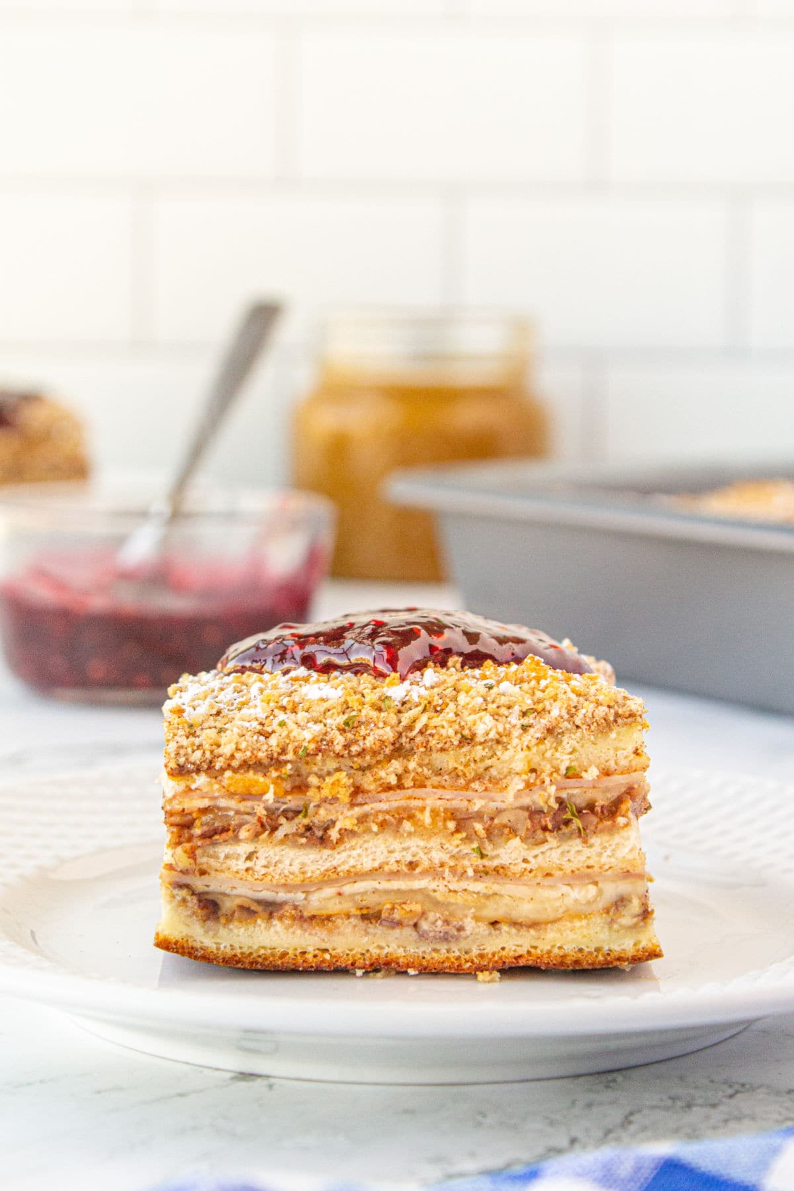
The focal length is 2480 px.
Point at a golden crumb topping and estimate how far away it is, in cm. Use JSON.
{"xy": [381, 714], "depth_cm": 43.7}
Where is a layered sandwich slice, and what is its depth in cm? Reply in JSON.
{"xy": [406, 802], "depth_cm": 44.1}
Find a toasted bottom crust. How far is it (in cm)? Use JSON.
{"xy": [408, 954], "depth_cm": 44.1}
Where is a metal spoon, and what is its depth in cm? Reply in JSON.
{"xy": [201, 440], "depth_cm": 70.9}
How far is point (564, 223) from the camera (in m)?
0.978
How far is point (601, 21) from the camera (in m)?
0.957
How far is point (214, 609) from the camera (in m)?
0.674
